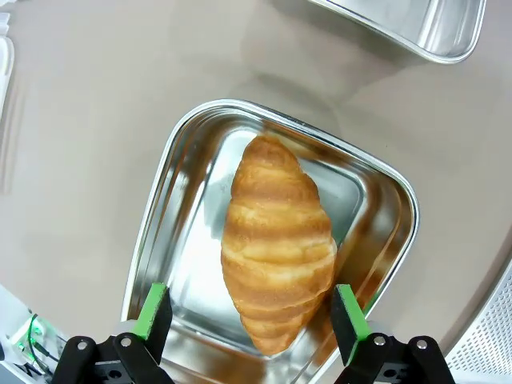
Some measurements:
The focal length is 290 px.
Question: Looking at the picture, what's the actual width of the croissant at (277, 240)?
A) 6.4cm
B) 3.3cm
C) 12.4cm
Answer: A

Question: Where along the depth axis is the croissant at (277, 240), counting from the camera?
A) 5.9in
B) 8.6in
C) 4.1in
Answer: A

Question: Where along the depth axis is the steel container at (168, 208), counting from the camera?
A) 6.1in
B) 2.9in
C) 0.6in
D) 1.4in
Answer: A

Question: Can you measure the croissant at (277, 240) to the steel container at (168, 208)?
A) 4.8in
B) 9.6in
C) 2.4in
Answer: C

